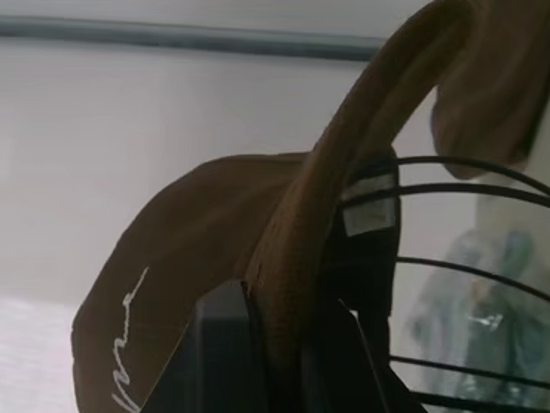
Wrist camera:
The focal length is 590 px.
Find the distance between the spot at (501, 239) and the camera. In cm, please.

~43.0cm

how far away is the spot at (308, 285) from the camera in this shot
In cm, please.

~7.8cm

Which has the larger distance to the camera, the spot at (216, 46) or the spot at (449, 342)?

The spot at (216, 46)

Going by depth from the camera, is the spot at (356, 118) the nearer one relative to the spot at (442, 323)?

Yes

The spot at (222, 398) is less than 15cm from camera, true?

Yes

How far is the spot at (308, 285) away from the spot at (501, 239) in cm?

~38.4cm

